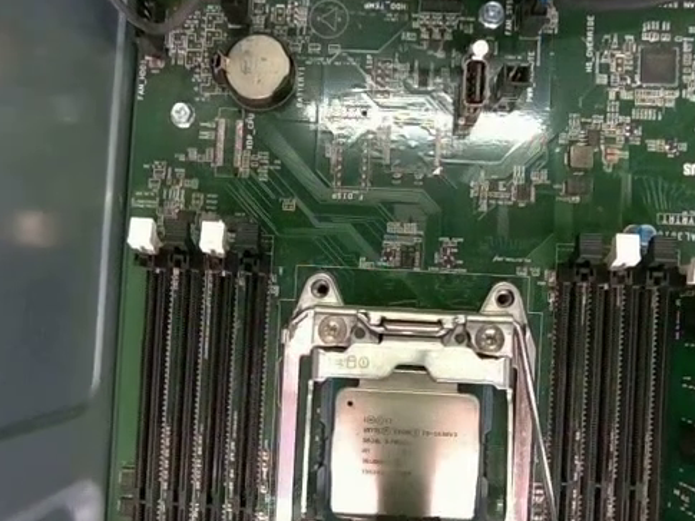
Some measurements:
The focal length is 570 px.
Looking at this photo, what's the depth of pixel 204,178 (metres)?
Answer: 0.181 m
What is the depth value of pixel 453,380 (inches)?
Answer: 6.4 in
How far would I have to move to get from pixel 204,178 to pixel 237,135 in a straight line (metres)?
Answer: 0.017 m
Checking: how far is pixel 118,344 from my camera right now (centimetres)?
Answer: 17.5 cm
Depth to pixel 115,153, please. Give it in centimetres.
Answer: 17.8 cm
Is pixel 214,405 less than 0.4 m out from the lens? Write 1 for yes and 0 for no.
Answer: 1
